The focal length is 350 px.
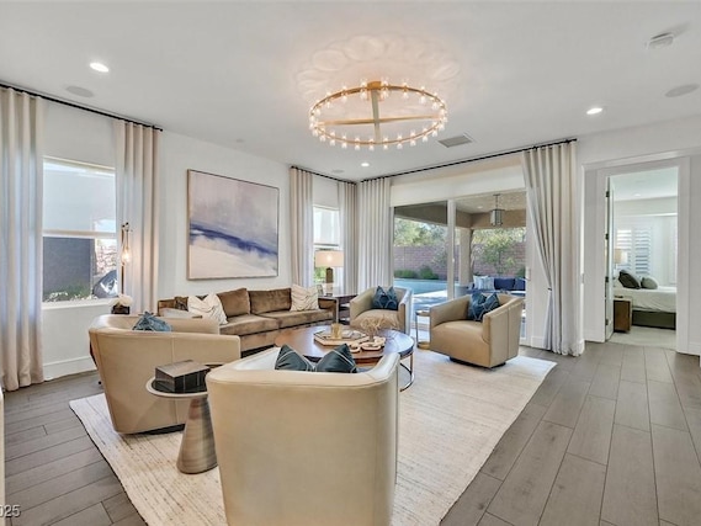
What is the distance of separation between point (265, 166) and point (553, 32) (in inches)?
159

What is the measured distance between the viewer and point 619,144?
4202 millimetres

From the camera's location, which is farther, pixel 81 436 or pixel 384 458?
pixel 81 436

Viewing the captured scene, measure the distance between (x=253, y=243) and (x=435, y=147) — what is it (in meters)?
2.95

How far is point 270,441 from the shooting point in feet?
4.26

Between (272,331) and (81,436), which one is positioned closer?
(81,436)

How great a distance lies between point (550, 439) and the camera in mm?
2379

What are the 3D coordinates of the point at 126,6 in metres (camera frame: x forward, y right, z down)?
(2.11, -1.38, -1.58)

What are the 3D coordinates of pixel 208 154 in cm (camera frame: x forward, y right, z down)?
(467, -193, -147)

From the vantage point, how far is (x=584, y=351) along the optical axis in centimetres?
459

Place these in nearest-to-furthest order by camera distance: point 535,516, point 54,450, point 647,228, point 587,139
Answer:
point 535,516, point 54,450, point 587,139, point 647,228

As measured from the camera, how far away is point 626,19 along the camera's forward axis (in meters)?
2.22

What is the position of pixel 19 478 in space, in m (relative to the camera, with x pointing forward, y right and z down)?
(1.89, -1.84, 1.20)

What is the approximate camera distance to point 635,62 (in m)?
2.71

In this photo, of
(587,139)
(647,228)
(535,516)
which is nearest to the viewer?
(535,516)

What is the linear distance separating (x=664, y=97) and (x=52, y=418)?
5.96 m

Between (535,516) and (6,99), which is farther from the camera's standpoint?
(6,99)

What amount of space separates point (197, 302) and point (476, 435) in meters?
3.17

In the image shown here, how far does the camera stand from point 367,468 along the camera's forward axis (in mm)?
1279

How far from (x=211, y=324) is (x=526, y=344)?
166 inches

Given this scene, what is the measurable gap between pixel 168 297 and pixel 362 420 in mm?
3852

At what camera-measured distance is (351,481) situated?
1280 mm

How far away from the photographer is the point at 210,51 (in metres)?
2.55
